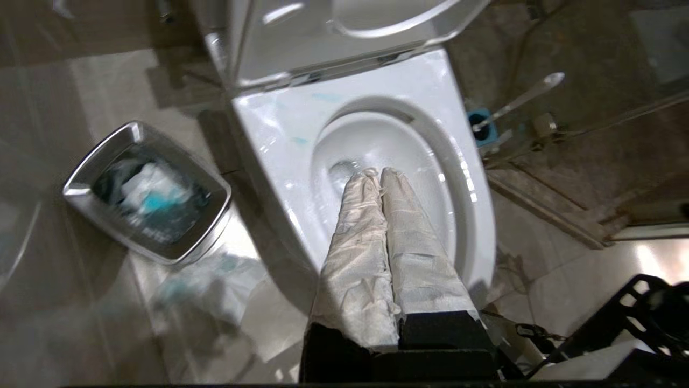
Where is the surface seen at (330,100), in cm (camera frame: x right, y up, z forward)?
(-2.4, 14.7, 53.3)

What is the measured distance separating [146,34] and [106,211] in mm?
491

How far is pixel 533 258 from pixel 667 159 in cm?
69.1

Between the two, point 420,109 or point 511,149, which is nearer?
point 420,109

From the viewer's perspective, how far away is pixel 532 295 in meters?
1.013

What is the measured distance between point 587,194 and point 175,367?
125.4cm

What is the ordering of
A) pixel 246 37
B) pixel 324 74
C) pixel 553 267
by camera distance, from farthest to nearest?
pixel 553 267, pixel 324 74, pixel 246 37

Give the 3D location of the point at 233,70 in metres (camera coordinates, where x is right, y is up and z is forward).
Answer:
(-0.142, 0.159, 0.439)

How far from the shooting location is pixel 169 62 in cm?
89.5

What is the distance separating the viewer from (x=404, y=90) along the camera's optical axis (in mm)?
582

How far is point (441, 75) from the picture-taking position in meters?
0.614

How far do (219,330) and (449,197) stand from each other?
61.2 centimetres

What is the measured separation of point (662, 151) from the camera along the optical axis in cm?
123.5

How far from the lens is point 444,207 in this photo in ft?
2.085

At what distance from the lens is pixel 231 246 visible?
0.869 m

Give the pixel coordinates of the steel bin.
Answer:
(145, 194)

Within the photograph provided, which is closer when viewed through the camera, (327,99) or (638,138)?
(327,99)

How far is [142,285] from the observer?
80.0cm
